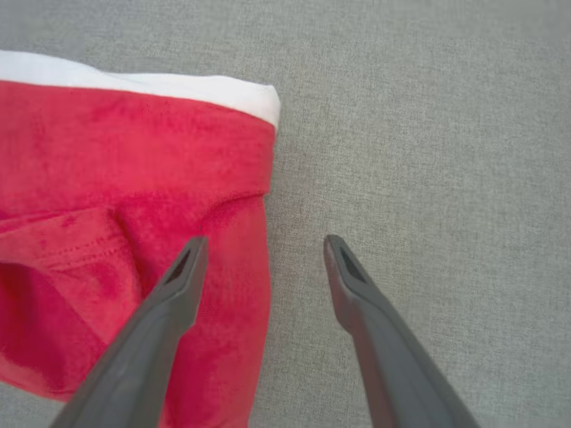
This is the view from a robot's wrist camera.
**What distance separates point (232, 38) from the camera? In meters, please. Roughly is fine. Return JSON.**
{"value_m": 0.19}

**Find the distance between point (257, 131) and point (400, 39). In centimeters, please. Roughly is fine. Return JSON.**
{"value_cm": 14}

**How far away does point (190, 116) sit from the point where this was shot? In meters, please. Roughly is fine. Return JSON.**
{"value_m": 0.12}

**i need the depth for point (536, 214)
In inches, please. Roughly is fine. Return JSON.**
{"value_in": 7}

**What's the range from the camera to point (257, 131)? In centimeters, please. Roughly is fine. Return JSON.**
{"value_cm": 13}

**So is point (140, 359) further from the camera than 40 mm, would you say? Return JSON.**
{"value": true}

